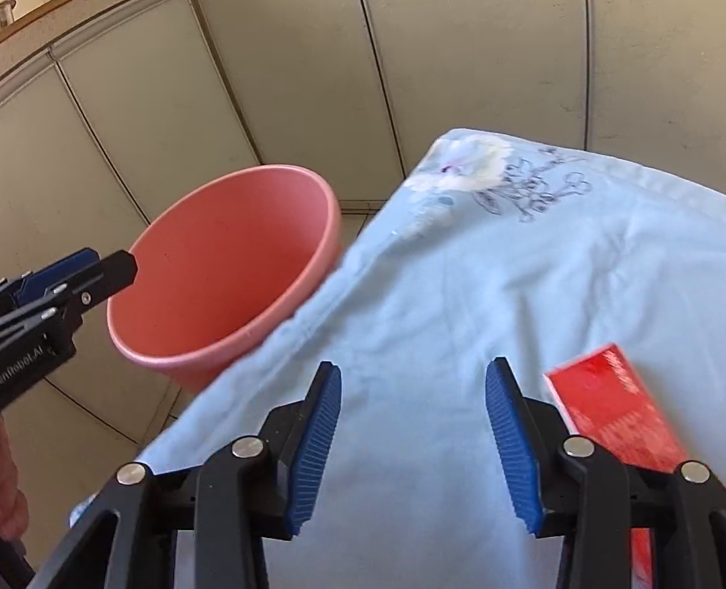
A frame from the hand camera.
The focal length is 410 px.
is the blue cloth seen at x=478, y=293 nearer to camera compared to the red packet seen at x=617, y=412
a: No
b: Yes
a: No
is the spot at pixel x=346, y=74 nearer to camera compared to the spot at pixel x=418, y=474
a: Yes
b: No
b: No
is the spot at pixel x=588, y=13 nearer to camera compared to the spot at pixel x=347, y=128
a: No
b: Yes
b: Yes
is the spot at pixel x=108, y=264 nearer to camera compared to the spot at pixel x=331, y=123
a: Yes
b: No
a: Yes
